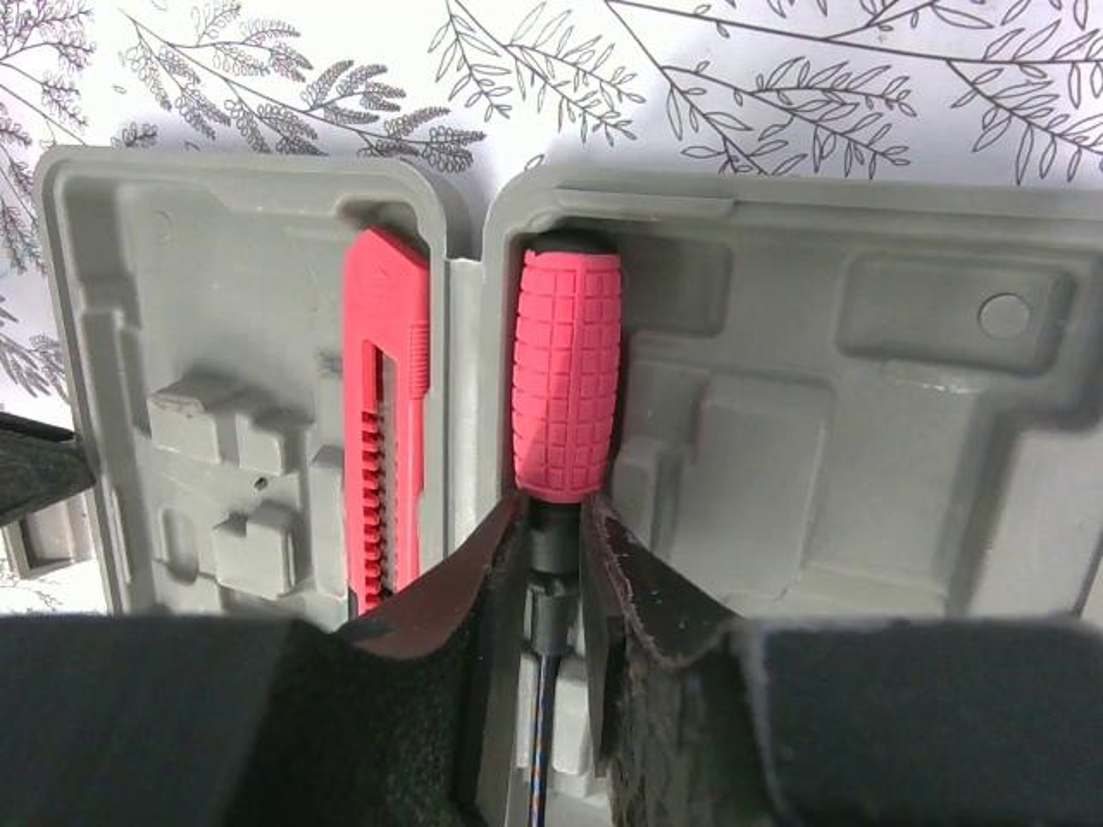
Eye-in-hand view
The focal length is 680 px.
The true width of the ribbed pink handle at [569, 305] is 2.1 cm.
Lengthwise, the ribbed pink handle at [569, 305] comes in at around 5.1 cm.
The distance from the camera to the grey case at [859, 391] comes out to 13.0 cm.
